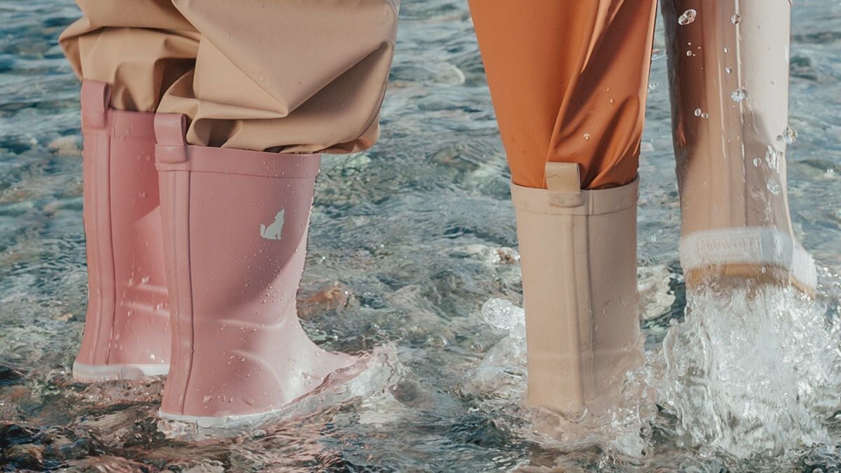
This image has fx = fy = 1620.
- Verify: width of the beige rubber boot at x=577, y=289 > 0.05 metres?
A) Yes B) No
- A
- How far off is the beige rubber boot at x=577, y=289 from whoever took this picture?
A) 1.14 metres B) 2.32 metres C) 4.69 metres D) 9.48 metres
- A
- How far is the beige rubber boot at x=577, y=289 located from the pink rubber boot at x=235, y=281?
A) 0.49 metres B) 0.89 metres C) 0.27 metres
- C
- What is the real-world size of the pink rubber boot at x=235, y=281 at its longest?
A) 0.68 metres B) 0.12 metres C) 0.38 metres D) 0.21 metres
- D
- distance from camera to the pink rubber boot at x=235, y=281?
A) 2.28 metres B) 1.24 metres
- B
